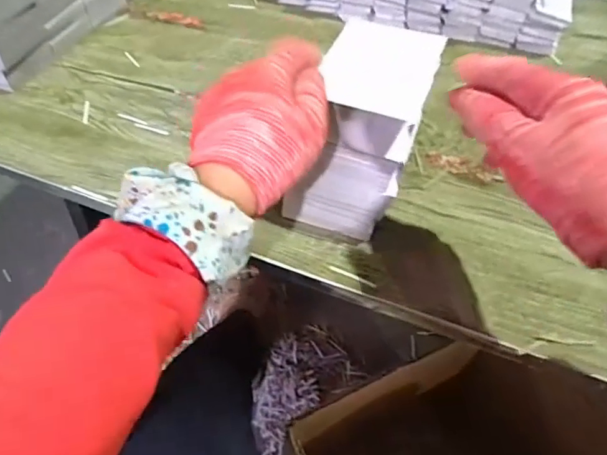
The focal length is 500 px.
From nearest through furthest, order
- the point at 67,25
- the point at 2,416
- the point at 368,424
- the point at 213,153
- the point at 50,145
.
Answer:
the point at 2,416, the point at 213,153, the point at 50,145, the point at 67,25, the point at 368,424

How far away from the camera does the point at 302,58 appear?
1.094ft

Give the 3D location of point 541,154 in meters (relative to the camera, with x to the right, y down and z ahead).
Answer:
(0.119, -0.038, 0.275)

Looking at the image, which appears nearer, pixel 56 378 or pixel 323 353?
pixel 56 378

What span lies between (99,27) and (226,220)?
0.55 meters

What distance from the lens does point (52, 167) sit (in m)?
0.48

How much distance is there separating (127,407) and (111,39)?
21.67 inches

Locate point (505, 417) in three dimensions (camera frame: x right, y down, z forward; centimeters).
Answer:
(26.5, 25.4, 73.1)

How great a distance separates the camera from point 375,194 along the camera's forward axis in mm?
404

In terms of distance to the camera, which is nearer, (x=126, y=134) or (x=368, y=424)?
(x=126, y=134)

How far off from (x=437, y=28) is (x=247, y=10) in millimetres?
255

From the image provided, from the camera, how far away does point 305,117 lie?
0.944 feet

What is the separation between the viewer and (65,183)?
18.37 inches

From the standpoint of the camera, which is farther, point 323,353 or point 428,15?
point 323,353

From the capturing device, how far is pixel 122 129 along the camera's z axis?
524mm

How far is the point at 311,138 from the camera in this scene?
28.9 cm

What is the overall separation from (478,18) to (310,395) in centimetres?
58.5

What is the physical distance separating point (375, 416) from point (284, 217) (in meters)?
0.55

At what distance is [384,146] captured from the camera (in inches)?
14.58

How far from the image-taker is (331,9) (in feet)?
2.23

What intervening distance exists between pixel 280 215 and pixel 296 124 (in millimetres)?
182

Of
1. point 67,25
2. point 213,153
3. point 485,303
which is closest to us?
point 213,153

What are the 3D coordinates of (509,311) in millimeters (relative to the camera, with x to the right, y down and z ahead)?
(154, 63, 413)
